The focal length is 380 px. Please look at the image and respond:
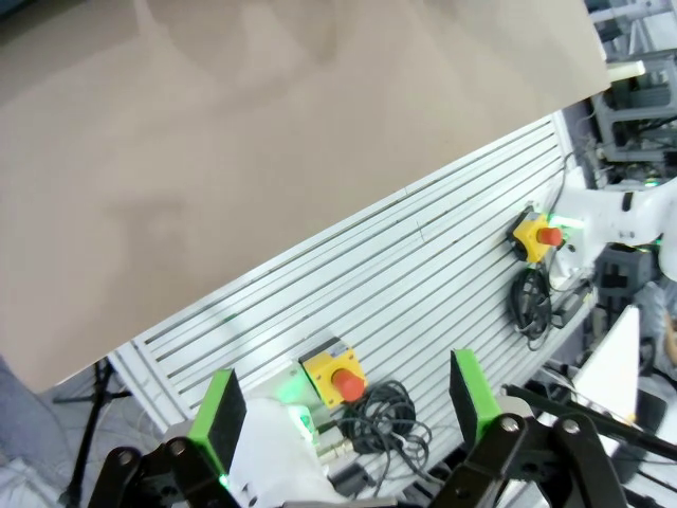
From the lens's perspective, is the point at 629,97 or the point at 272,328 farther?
the point at 629,97

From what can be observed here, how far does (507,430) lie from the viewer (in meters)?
0.09

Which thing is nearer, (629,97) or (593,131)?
(629,97)

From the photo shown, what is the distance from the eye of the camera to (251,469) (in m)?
0.42

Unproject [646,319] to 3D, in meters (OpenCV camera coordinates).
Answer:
(1.784, 0.345, 1.751)

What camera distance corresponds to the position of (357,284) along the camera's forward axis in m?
0.62

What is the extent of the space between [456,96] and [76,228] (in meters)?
0.49

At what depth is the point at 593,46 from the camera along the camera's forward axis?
64.7cm

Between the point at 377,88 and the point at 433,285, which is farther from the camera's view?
the point at 433,285

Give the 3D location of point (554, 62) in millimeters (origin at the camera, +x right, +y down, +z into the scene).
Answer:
(395, -370, 579)

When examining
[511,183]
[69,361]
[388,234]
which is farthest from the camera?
[511,183]

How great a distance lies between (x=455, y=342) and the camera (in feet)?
2.40

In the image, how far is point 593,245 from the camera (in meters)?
0.74

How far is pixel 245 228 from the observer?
0.39 meters

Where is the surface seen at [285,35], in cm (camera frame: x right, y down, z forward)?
(-6.5, -24.9, 37.3)

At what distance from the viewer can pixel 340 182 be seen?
427 mm

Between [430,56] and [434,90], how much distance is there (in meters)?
0.05

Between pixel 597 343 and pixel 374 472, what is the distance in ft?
7.92

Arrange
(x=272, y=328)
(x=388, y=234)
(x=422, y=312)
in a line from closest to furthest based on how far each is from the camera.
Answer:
(x=272, y=328) < (x=388, y=234) < (x=422, y=312)

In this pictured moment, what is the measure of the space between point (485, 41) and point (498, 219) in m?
0.36

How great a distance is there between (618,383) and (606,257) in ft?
4.71

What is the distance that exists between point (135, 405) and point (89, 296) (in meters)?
1.08

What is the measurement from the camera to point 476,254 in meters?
0.72
